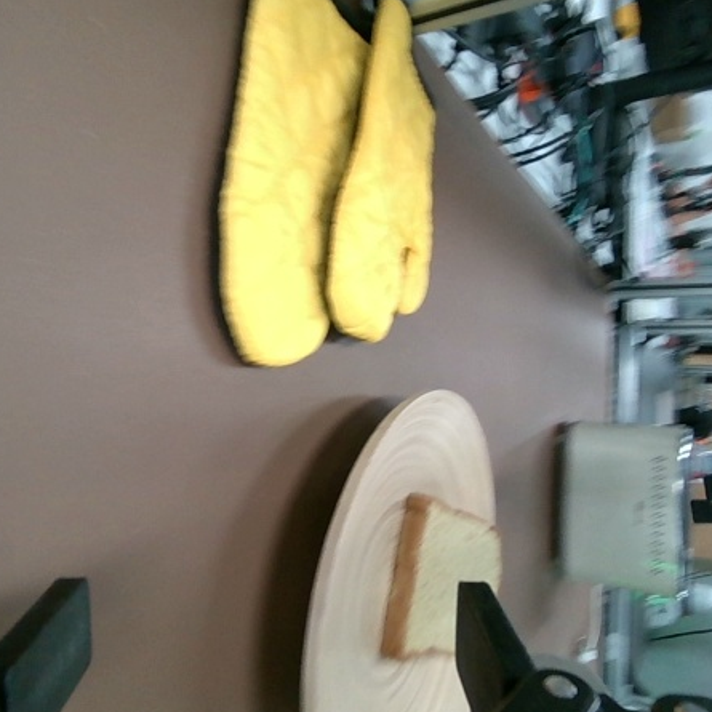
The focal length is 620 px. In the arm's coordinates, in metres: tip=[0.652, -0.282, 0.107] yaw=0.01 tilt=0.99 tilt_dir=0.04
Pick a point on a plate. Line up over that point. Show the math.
Plate: at (429, 448)
Going straight down, the gripper lands at: (32, 521)
Error right in the image ≈ 0.305 m
Error up in the image ≈ -0.027 m (measured parallel to the ground, though from here the point appears above the landing spot)
Image right, in the arm's axes = (cos(yaw), sin(yaw)) = (cos(0.01), sin(0.01)) = (1.000, 0.010)
Image up, in the arm's axes = (-sin(yaw), cos(yaw)) = (-0.010, 1.000)
Move = error right × image right + error up × image up = 0.305 × (1.000, 0.010) + (-0.027) × (-0.010, 1.000) = (0.305, -0.024) m
Goal = tip + move = (0.652, -0.282) + (0.305, -0.024) = (0.957, -0.306) m
Length of the move = √(0.305² + (-0.024)²) = 0.306 m
Lined up before the move (within 0.02 m)? 0.306 ≥ 0.02, so no
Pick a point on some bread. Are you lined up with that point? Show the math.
Bread: at (447, 548)
Going straight down, the gripper lands at: (32, 521)
Error right in the image ≈ 0.301 m
Error up in the image ≈ -0.099 m
Image right, in the arm's axes = (cos(yaw), sin(yaw)) = (cos(0.01), sin(0.01)) = (1.000, 0.010)
Image up, in the arm's axes = (-sin(yaw), cos(yaw)) = (-0.010, 1.000)
Move = error right × image right + error up × image up = 0.301 × (1.000, 0.010) + (-0.099) × (-0.010, 1.000) = (0.302, -0.096) m
Goal = tip + move = (0.652, -0.282) + (0.302, -0.096) = (0.954, -0.378) m
Length of the move = √(0.302² + (-0.096)²) = 0.317 m
Lined up (within 0.02 m)? 0.317 ≥ 0.02, so no
